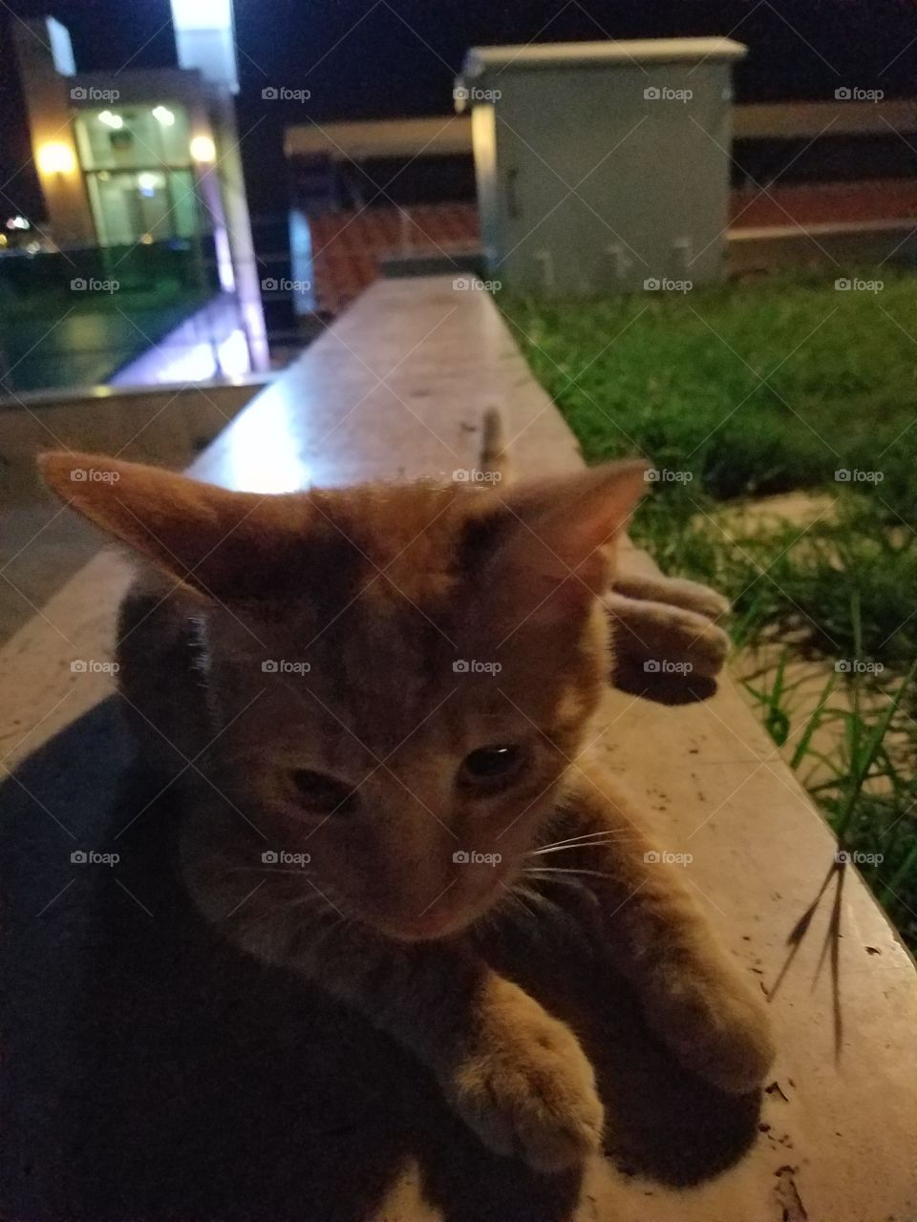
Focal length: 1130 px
Q: If I drew a straight line from point (365,735) to the metal utility box at (602,160), how long would it be? Answer in meters. Number only.
A: 3.39
Q: depth of point (365,735)
Answer in meters. Number only.
A: 2.10
Q: How far is it from point (270,542) over to point (334,587)? Answer in meters. Number only.
A: 0.16
